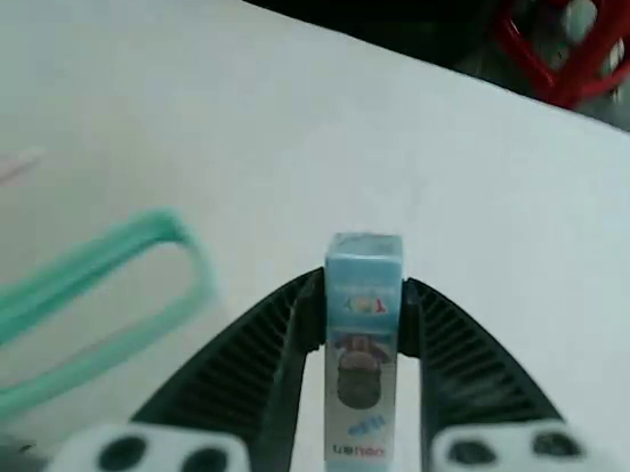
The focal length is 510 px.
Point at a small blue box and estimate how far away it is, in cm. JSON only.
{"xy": [363, 325], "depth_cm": 13.3}
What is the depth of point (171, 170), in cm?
35.3
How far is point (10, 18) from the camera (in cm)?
36.4
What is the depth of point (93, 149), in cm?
34.7
